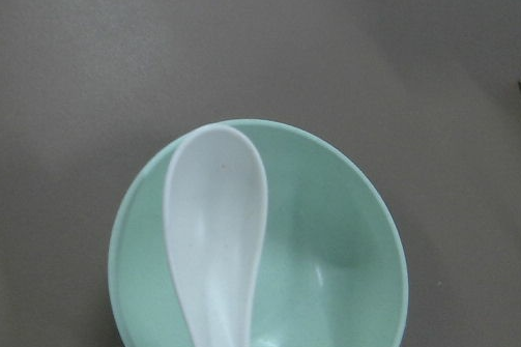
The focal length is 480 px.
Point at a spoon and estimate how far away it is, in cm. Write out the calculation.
Location: (216, 197)
Edge pixels: (171, 272), (256, 272)
Size in the image = 256 - 171 = 85 px
Real size ~ 2.8 cm
Depth = focal length * real size / size in the image = 480 * 2.8 / 85 = 15.8 cm
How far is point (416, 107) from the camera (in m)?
0.332
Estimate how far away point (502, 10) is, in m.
0.391
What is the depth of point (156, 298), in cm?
22.8
